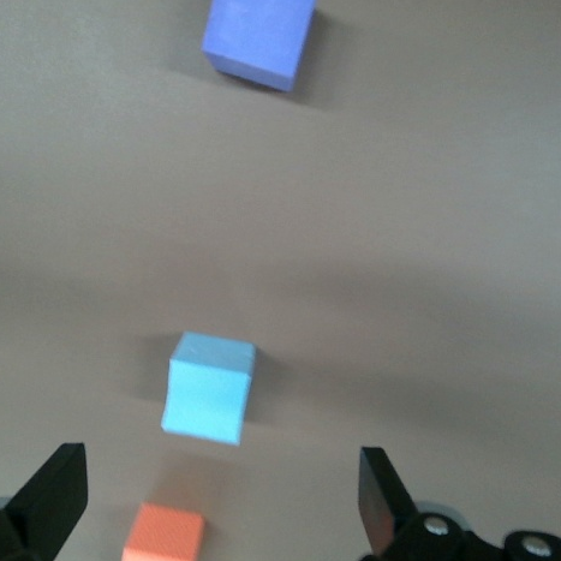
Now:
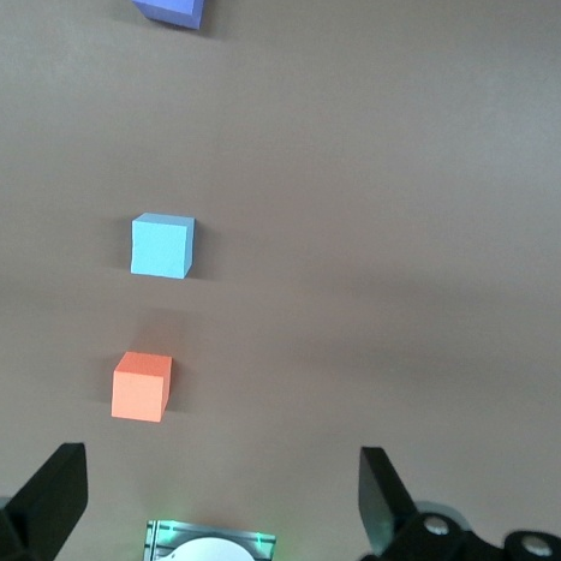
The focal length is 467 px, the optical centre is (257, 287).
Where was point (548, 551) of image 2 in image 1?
on the gripper
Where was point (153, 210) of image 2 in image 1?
[198, 330]
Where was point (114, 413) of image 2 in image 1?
out of view
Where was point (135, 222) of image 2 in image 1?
[175, 362]
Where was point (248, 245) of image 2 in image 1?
[323, 386]
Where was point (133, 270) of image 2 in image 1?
[166, 425]
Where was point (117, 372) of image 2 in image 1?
[127, 551]
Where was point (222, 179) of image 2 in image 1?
[299, 297]
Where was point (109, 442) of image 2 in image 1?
out of view
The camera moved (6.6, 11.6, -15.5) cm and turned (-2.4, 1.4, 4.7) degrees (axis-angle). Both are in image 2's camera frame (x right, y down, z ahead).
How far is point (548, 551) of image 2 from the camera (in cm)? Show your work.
In image 1: it moves with the camera, so can't triangulate
Depth ≈ 9.3 cm
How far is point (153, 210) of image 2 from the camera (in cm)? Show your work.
In image 1: (198, 330)
Lens distortion: small
Corrected for the turn = (198, 330) rotated by (2.4, -1.4, -4.7) degrees = (190, 316)
Shift in y = 316 - 210 = 106 px
Pixels from centre = 316 - 287 = 29 px
Depth = (focal length · move down - pixels from centre · move ahead) / shift = (467 · 11.6 - 29 · (-15.5)) / 106 = (5417.2 - (-449.5)) / 106 = 5866.7 / 106 = 55.3 cm
